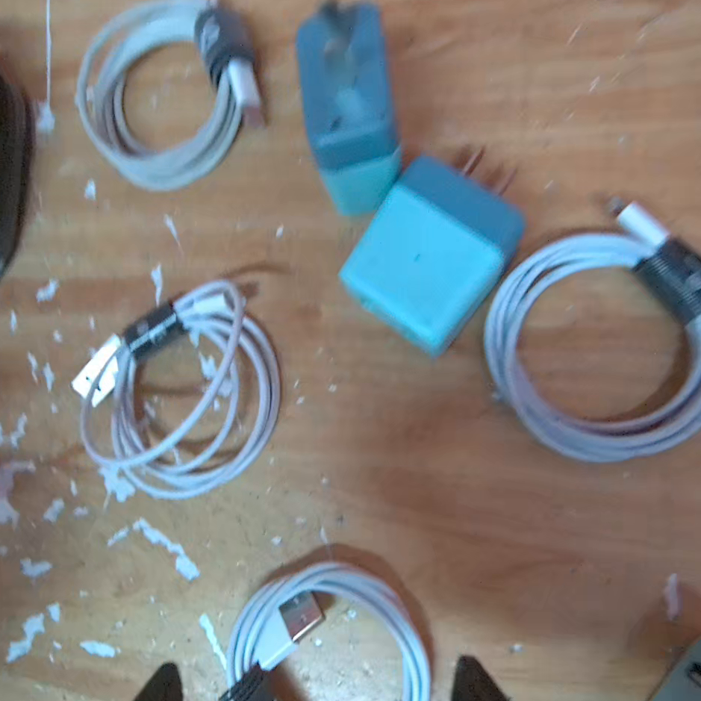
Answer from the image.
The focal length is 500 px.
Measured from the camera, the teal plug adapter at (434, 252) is 15.3 cm away.
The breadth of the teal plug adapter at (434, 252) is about 4.2 cm.
